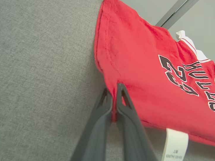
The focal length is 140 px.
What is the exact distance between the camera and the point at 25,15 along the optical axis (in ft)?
0.62

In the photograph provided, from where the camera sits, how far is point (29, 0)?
20.7 centimetres

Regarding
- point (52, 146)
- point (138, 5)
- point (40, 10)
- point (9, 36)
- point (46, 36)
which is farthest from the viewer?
point (138, 5)

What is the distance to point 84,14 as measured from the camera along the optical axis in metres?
0.25

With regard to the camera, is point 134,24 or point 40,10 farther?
point 134,24

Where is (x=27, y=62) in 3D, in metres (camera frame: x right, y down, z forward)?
(-0.088, -0.020, 0.158)

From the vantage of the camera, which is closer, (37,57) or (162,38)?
(37,57)

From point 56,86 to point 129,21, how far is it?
219mm

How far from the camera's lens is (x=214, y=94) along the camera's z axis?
1.048ft

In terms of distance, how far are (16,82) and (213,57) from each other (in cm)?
104.2

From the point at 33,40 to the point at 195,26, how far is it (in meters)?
0.85

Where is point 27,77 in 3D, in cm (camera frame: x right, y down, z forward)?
(-8.4, -0.3, 15.0)

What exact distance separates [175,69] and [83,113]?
0.23 m

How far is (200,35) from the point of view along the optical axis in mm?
783

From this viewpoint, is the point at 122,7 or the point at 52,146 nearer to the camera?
the point at 52,146

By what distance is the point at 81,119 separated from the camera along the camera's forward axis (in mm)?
159

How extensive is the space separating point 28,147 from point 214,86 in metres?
0.40

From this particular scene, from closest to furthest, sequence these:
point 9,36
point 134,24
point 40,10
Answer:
point 9,36, point 40,10, point 134,24

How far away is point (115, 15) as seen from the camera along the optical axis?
293 mm

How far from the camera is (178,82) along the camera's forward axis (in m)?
0.28

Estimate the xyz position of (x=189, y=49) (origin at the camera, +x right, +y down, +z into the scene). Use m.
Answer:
(0.222, -0.085, 0.383)

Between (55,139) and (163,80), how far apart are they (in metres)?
0.18

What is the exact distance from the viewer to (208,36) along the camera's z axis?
2.562 ft
